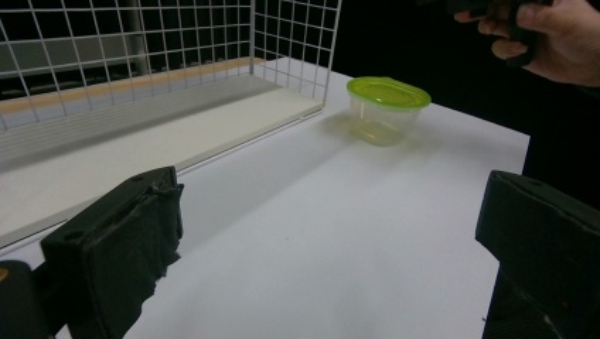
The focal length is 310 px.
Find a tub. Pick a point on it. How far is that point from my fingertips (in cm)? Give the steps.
Where the fingertips would meet: pixel (326, 190), depth ≈ 11.4 cm
Tub: pixel (387, 109), depth ≈ 35.3 cm
Ahead = object depth - fingertip depth = 35.3 - 11.4 = 23.9 cm
Right of the fingertips ≈ 9.0 cm
Down from the fingertips ≈ -7.7 cm
Straight-line distance = sqrt(ahead^2 + right^2 + down^2) = sqrt(23.9^2 + 9.0^2 + (-7.7)^2) = 26.7 cm
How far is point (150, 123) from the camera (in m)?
0.344
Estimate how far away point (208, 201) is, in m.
0.271
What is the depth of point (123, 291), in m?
0.065
